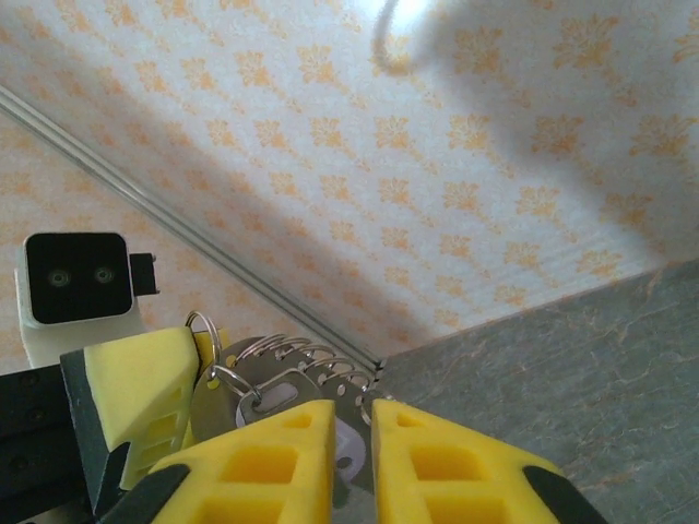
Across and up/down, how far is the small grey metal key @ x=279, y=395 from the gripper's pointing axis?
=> left by 2.4 cm; down by 2.3 cm
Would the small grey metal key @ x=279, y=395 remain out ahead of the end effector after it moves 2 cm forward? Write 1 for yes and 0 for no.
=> 1
